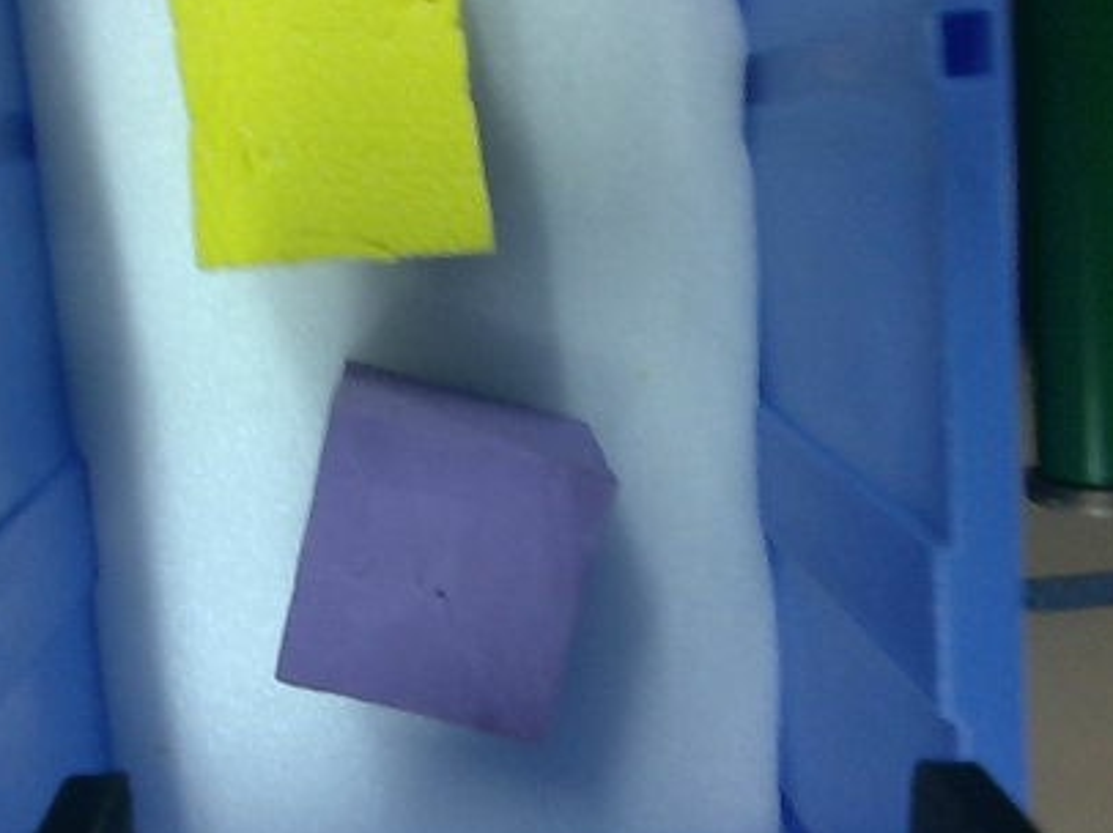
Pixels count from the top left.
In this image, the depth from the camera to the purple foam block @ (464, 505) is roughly 10 inches.
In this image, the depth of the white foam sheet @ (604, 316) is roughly 12 inches.
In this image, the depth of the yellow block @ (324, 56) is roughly 10 inches.
